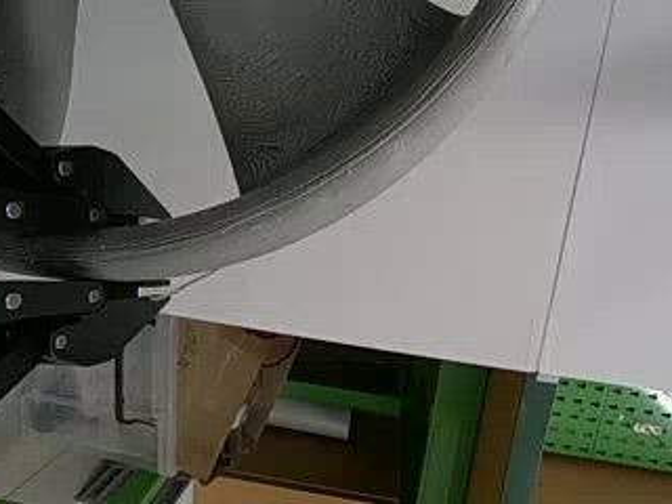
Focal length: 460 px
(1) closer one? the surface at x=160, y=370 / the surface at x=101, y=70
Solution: surface at x=101, y=70
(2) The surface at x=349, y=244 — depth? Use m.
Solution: 0.403
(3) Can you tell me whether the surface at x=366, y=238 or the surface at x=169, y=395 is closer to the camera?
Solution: surface at x=366, y=238
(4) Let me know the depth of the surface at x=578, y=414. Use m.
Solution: 1.253
